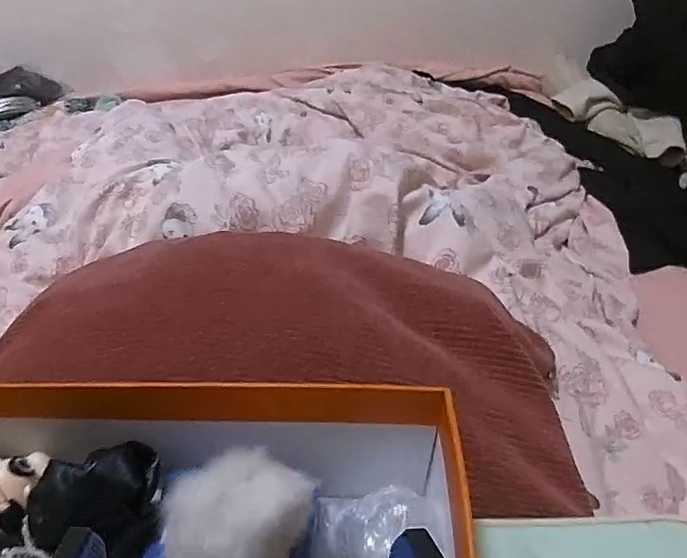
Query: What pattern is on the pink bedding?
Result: It has a floral print with roses.
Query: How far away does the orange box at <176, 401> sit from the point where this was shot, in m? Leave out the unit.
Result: 0.192
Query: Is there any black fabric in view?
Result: Yes, at the right.
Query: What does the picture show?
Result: An open box of small items, including something white and fluffy, sits in front of a reddish-brown fabric mound and rumpled pink bedding.
